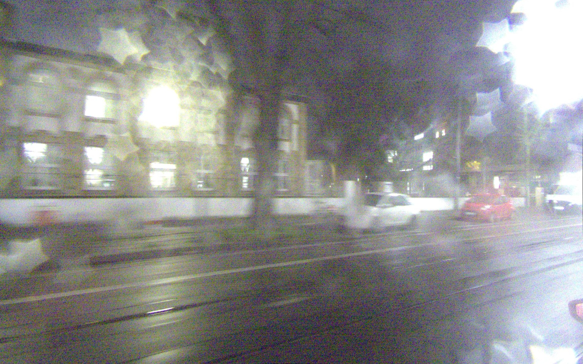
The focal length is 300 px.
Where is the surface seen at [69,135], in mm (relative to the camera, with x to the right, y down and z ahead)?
(-11431, -2372, 15215)

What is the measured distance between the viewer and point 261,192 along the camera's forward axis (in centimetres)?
942

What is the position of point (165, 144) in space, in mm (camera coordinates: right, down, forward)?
(-7523, -2255, 17475)

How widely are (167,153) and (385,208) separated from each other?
13291 mm

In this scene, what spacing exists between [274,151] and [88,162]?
1226 centimetres

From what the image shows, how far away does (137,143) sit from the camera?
1672cm

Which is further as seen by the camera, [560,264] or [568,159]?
[568,159]

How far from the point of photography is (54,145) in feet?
50.6

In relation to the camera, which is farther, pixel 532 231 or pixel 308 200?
pixel 308 200

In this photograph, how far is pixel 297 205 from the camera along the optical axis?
1510 cm

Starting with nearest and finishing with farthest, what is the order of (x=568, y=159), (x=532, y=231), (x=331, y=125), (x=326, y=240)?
(x=326, y=240)
(x=532, y=231)
(x=331, y=125)
(x=568, y=159)

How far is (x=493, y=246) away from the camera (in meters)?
7.85

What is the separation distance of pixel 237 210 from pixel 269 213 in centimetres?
423

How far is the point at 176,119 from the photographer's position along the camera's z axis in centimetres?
1796

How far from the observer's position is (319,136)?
38.1 metres

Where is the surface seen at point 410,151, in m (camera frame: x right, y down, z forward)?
(12.11, -3.26, 31.11)

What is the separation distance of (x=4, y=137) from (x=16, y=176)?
1.78m

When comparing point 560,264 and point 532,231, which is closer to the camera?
point 560,264

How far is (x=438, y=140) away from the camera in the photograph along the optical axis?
30.1 meters

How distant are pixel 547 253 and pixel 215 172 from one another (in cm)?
1643

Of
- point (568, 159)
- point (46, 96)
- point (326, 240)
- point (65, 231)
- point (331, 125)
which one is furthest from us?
point (568, 159)

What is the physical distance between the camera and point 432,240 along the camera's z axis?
8897 mm

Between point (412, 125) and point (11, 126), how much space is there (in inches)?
1224
